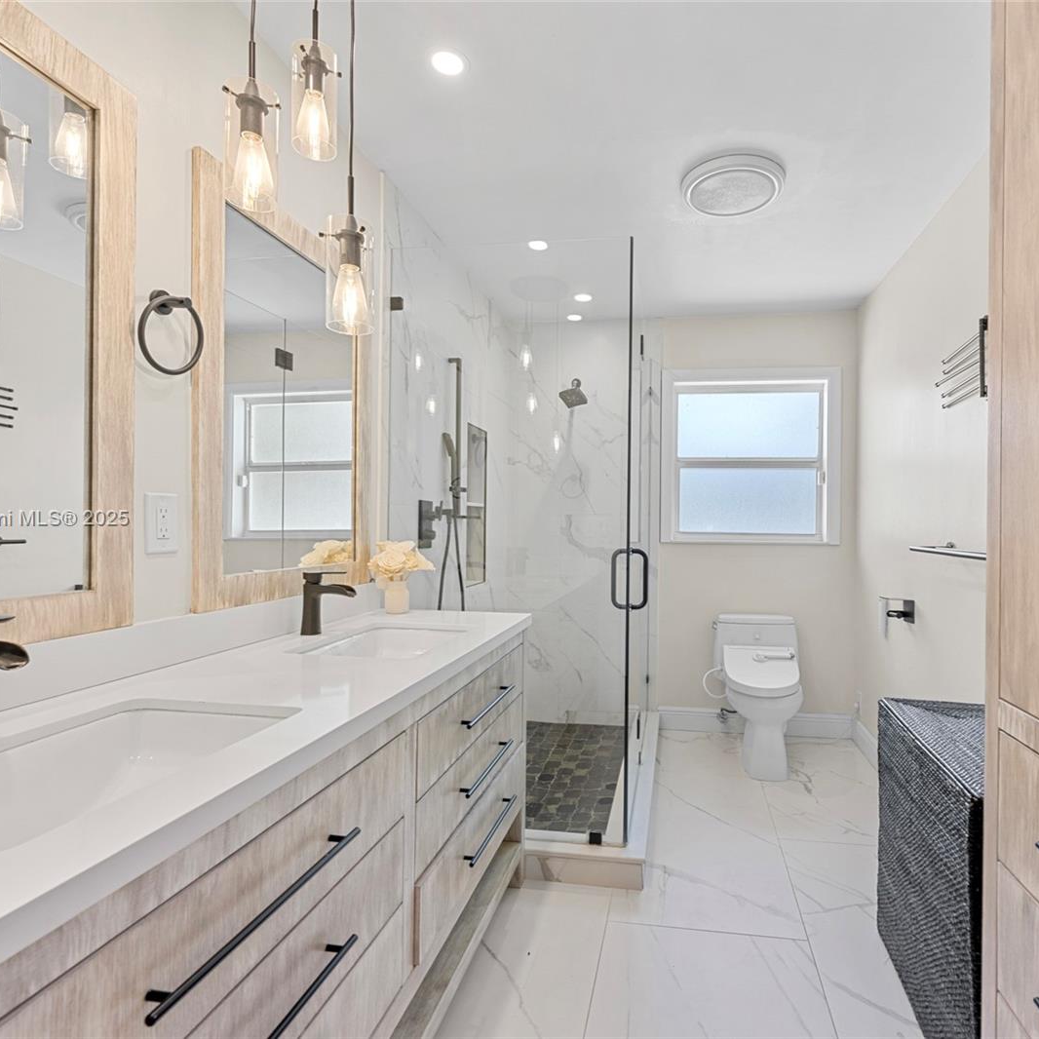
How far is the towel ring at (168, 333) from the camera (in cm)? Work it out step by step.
Edges: (167, 291), (167, 376)
Physical span ≈ 17.6 cm
Span in pixels = 376 − 291 = 85 px
Focal length ≈ 610 px
Distance from the camera = focal length × physical span ÷ span in pixels = 610 × 17.6 ÷ 85 = 126.3 cm
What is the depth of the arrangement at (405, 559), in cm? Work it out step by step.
Edges: (369, 571), (432, 562)
Physical span ≈ 21.3 cm
Span in pixels = √((432 − 369)² + (571 − 562)²) = 64 px
Distance from the camera = focal length × physical span ÷ span in pixels = 610 × 21.3 ÷ 64 = 203.0 cm
